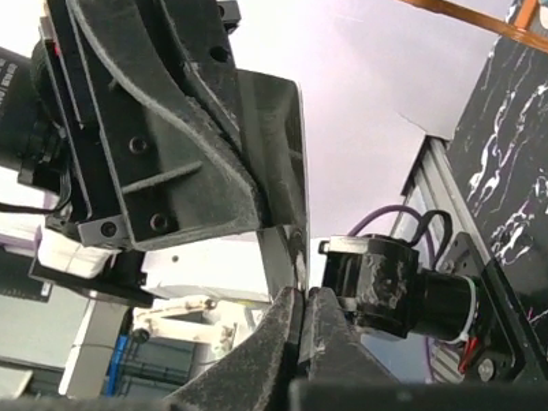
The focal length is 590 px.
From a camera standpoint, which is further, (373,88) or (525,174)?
(373,88)

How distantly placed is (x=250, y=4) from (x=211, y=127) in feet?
1.820

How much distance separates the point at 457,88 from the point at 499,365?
15.43 inches

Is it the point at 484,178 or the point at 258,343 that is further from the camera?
the point at 484,178

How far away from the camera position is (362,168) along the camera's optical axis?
2.653 feet

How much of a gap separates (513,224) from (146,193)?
1.270ft

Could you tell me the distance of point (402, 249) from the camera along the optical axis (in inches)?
19.89

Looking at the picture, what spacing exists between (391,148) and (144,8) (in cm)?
59.9

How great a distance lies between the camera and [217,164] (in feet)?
0.590

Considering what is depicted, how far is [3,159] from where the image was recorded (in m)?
0.295

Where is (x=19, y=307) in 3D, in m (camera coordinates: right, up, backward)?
(-1.536, -0.629, -3.760)

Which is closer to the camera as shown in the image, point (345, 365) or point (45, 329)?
point (345, 365)

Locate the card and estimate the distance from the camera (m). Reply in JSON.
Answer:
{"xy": [284, 189], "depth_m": 0.172}

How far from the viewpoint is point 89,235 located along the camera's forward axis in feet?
0.767

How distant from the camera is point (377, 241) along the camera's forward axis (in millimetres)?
506

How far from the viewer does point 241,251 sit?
1.820 ft

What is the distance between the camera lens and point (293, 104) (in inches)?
8.44

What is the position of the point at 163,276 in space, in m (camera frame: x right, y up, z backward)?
(-0.104, -0.069, -0.581)
